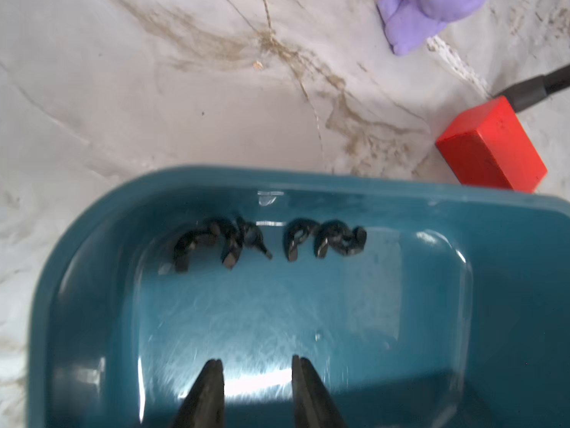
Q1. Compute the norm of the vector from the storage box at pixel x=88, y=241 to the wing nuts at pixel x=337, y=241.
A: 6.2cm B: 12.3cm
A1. B

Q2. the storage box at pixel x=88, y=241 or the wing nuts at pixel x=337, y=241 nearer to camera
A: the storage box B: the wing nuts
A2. A

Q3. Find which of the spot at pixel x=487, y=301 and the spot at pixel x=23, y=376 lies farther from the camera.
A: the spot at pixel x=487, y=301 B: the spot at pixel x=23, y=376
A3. A

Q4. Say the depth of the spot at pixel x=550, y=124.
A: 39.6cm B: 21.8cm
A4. B

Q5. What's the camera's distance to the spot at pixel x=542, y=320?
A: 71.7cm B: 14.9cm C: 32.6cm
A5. B

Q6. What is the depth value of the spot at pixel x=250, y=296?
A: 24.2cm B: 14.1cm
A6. B

